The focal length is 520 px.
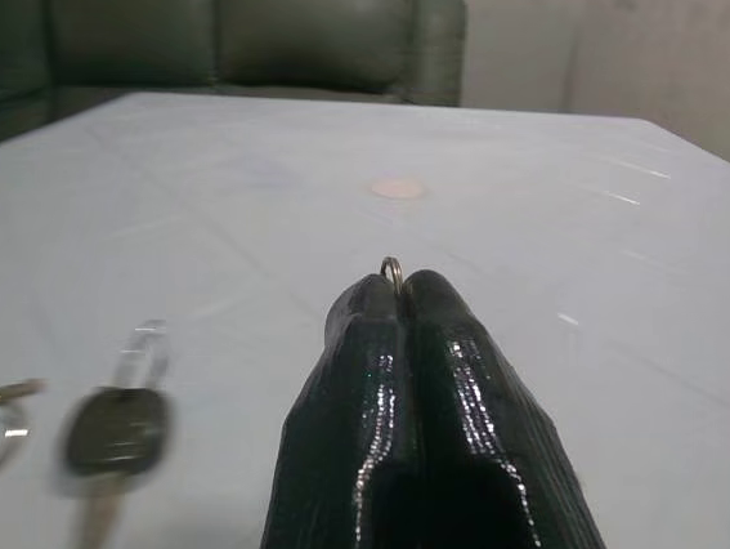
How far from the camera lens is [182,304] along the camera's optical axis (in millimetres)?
245

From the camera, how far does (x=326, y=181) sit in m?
0.43

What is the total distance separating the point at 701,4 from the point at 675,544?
3.959ft

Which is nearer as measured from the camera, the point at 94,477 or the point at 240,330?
the point at 94,477

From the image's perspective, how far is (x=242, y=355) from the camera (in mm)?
214

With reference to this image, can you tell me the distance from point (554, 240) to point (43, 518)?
0.996 ft

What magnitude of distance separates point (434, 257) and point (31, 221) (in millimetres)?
253

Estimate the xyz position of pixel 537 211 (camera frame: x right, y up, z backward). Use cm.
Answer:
(12.7, 4.6, -38.8)

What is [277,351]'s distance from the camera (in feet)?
0.71

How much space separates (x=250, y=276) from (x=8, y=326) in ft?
0.36

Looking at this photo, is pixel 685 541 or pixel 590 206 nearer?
pixel 685 541

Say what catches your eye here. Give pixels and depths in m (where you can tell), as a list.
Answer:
- black-headed key (115, 433): 0.170 m
- shiny metal key ring (390, 267)

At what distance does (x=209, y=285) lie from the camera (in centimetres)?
26.3

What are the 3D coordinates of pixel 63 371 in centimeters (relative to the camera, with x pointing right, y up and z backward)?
(-11.5, -3.7, -19.6)

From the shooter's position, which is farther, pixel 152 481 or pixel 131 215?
pixel 131 215

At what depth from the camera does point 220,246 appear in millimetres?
304

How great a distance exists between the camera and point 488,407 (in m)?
0.06

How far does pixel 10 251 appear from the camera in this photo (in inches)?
11.15
